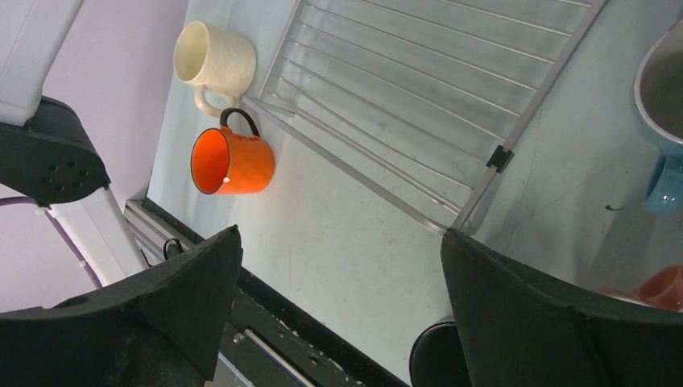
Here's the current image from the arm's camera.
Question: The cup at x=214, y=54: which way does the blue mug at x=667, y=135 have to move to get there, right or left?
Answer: Left.

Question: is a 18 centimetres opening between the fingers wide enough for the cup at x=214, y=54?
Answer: Yep.

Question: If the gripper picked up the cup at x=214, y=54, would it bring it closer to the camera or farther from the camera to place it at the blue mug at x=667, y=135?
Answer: Closer.

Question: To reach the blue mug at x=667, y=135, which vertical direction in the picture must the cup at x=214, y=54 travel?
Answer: Down.

